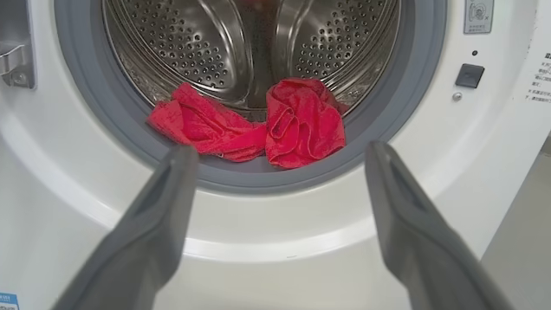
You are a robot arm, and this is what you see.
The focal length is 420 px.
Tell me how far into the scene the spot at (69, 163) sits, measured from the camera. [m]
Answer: 0.423 meters
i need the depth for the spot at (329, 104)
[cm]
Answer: 50.8 centimeters
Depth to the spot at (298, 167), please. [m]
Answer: 0.444 meters
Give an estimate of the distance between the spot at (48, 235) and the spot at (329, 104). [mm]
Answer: 341 millimeters
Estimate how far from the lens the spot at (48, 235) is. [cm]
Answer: 44.7 centimeters
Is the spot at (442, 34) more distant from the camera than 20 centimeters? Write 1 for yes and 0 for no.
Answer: 1
